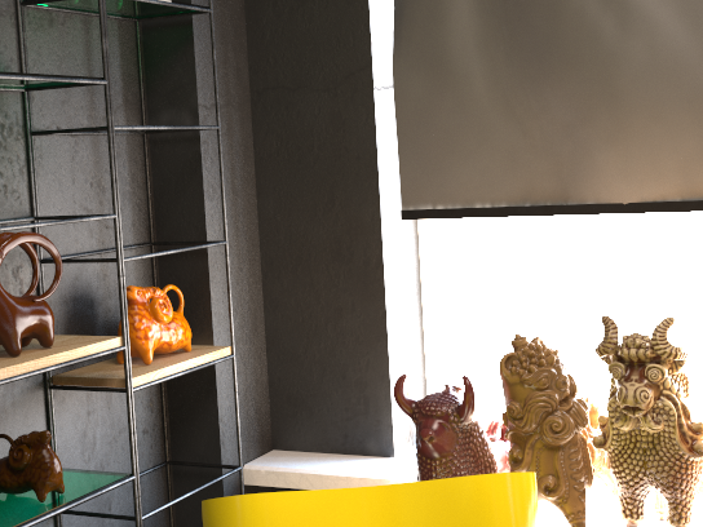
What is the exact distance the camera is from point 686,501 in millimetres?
2609

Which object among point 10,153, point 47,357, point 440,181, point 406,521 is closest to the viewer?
point 406,521

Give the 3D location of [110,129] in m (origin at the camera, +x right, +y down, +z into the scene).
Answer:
(-0.60, -0.34, 2.89)

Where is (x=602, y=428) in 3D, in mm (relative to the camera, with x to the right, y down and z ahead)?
(593, 388, 2685)

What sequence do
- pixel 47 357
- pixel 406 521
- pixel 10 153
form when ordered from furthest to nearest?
pixel 10 153 → pixel 47 357 → pixel 406 521

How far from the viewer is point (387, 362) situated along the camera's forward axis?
11.6 feet

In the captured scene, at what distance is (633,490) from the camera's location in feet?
8.67

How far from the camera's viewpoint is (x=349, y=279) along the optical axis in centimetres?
357

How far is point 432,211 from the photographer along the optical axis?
3422mm

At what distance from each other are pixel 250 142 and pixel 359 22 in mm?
530

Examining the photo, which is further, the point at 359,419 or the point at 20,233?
the point at 359,419

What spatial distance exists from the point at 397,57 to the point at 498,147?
419mm

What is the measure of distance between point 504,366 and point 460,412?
16 centimetres

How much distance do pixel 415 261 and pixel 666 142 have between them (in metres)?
0.97

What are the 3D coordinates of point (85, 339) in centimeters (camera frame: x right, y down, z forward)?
(-67, 19, 294)

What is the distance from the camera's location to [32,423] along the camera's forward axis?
304 centimetres

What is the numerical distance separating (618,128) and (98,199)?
147 cm

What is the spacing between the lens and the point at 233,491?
3.55m

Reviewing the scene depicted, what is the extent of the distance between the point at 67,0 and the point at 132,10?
286 mm

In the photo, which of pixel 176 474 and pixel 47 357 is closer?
pixel 47 357

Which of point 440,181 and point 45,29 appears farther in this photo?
point 440,181

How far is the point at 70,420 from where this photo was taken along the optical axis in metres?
3.16

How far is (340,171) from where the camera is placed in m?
3.54
